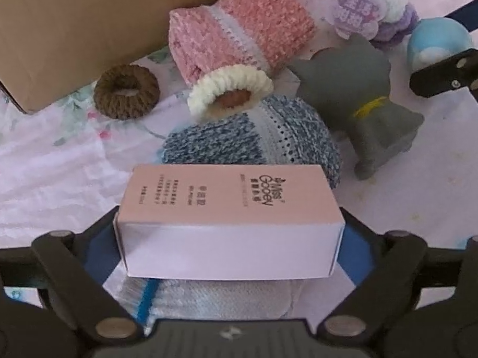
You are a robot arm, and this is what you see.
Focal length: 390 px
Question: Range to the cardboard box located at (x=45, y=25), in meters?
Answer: Close to 0.191 meters.

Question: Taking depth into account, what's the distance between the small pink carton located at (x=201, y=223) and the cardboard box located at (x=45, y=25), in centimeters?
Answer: About 14.1 centimeters.

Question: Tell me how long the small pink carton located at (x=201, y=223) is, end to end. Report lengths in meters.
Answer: About 0.080 meters, I think.

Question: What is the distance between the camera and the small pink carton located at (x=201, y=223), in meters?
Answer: I'd estimate 0.128 meters.

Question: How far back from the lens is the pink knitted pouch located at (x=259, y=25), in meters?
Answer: Somewhere near 0.223 meters.

